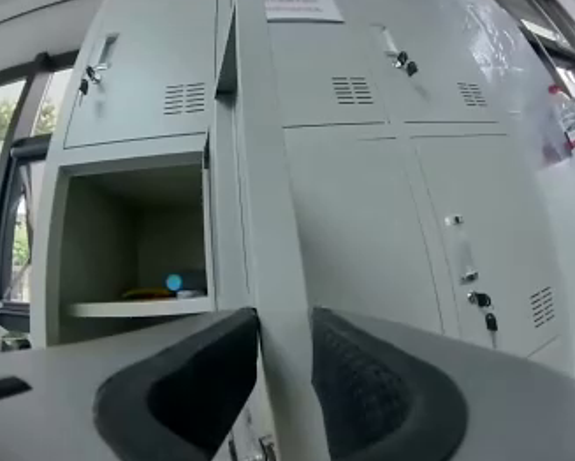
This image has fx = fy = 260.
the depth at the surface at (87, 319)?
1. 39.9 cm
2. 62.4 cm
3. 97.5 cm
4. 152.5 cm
1
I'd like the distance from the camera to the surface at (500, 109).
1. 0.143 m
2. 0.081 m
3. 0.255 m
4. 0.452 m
4
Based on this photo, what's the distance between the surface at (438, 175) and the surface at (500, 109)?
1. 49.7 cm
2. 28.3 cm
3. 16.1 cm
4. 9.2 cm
2
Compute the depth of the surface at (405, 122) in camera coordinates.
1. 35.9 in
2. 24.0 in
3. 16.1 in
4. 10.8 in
3
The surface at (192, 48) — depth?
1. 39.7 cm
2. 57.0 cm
1
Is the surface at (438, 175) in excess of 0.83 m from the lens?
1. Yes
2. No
2
